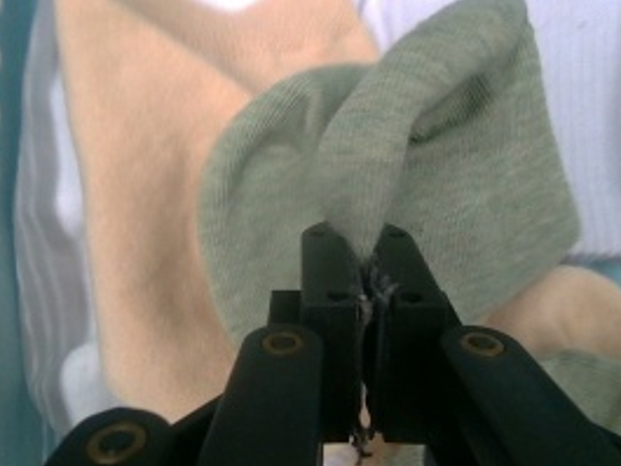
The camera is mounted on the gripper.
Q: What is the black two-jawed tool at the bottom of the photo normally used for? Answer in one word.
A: Gripping
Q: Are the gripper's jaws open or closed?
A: Closed, pinching fabric
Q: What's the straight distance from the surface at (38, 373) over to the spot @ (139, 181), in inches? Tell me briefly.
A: Best guess: 3 inches.
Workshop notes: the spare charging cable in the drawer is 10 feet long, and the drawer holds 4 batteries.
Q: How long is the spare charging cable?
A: 10 feet
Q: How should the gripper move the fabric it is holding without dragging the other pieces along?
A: Lift it slowly straight up
